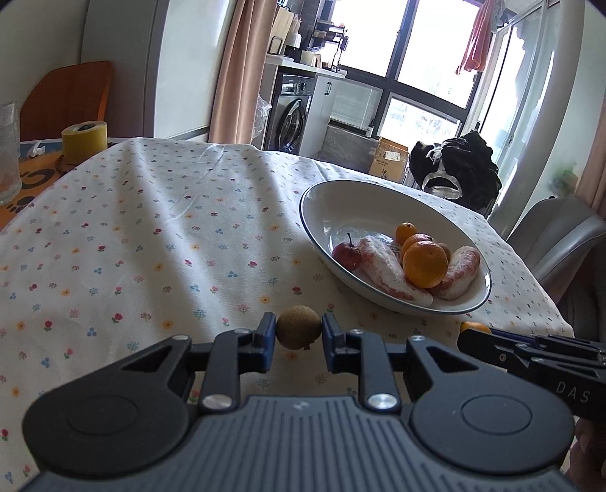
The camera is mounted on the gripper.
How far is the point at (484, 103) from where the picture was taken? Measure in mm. That's 1669 mm.
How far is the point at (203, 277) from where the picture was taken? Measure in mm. That's 203 mm.
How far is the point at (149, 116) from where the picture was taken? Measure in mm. That's 747 mm.
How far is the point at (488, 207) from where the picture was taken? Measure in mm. That's 1099 mm.
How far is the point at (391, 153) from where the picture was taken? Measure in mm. That's 2249 mm.
